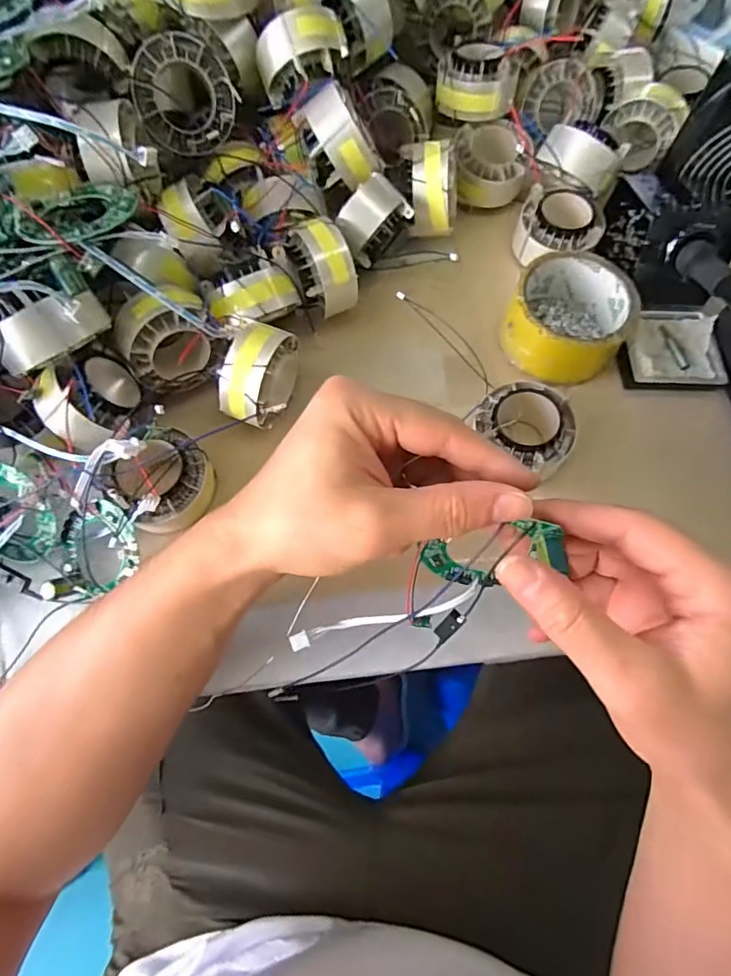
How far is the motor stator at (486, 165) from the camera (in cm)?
43.3
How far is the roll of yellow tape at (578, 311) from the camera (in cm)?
37.7
